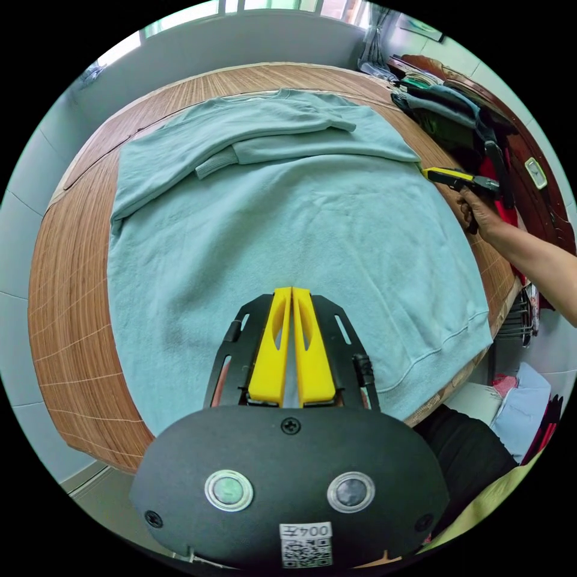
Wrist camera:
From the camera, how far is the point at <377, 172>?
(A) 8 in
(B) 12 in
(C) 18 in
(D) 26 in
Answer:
(A)
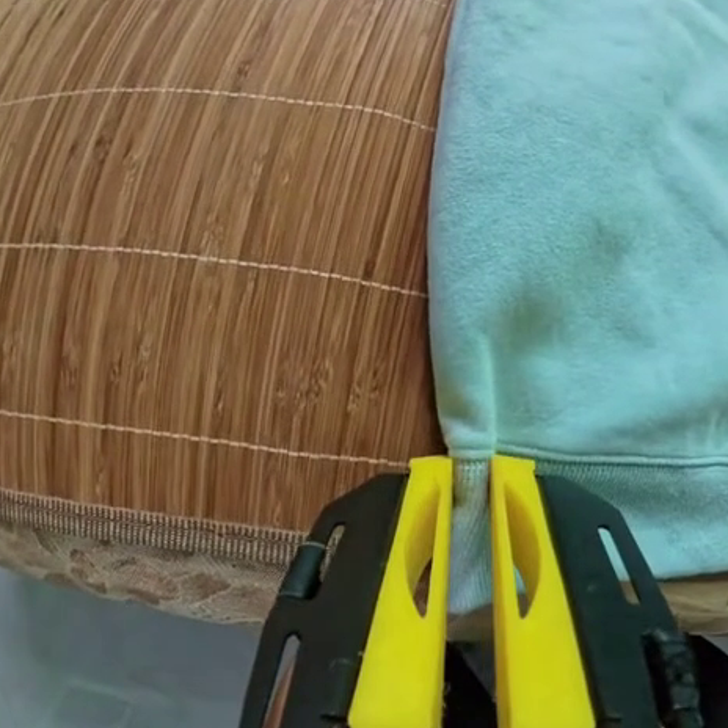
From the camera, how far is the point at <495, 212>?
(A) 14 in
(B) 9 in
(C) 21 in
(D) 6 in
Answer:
(D)
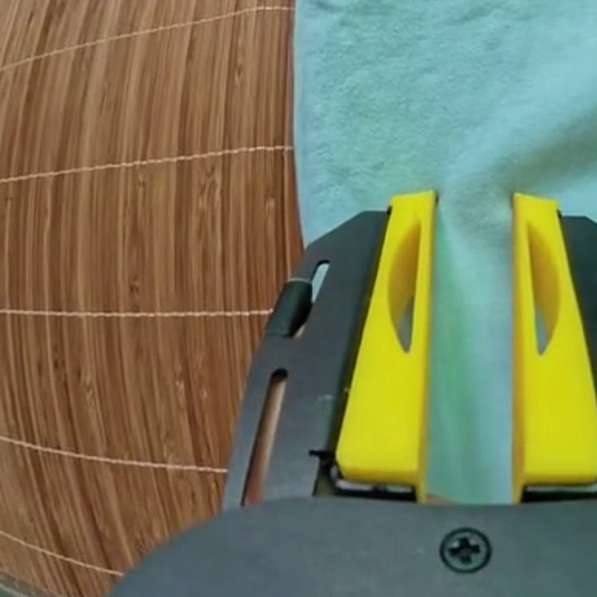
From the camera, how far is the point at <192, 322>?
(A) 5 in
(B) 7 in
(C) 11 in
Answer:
(B)
